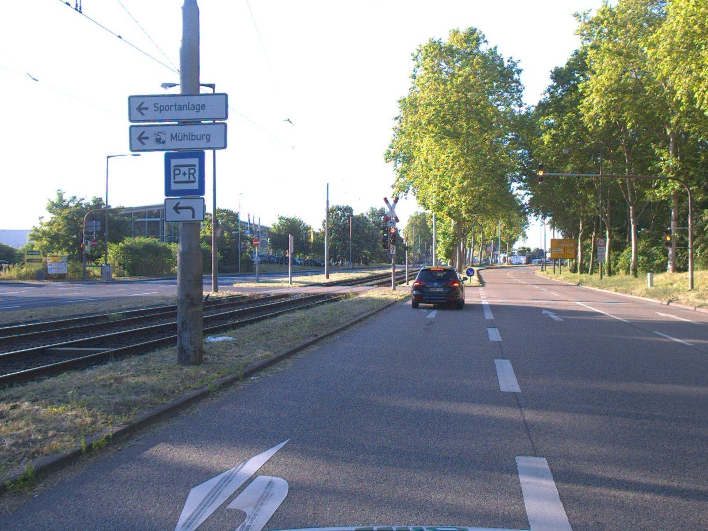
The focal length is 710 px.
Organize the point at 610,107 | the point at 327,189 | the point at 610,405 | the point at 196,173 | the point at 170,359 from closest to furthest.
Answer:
the point at 610,405 → the point at 196,173 → the point at 170,359 → the point at 610,107 → the point at 327,189

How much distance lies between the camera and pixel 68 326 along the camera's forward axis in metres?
19.2

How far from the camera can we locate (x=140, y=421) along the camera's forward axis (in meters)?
6.42

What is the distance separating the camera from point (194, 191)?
980 centimetres

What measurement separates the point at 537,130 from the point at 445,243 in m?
17.6

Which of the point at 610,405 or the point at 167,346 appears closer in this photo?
the point at 610,405

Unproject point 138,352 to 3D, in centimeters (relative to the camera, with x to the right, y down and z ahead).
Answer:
(-380, 145, 1273)

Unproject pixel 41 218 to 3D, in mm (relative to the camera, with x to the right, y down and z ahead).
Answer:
(-26581, -3830, 61567)

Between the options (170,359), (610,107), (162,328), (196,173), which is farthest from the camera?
(610,107)

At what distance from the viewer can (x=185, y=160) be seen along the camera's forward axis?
11.9m

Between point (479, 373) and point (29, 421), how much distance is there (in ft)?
19.9

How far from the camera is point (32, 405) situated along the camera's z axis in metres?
6.84

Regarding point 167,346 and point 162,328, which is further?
point 162,328

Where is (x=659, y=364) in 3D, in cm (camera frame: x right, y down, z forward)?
(482, 149, 1115)

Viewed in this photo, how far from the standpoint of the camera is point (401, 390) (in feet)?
28.7

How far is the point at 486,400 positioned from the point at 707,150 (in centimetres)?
5385

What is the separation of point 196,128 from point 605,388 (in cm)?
632

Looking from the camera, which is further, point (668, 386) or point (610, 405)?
point (668, 386)

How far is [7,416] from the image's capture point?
636cm

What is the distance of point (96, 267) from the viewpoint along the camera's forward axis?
67.3m

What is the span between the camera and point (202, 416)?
723cm

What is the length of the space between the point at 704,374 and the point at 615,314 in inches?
497

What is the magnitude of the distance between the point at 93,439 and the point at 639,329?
48.3ft
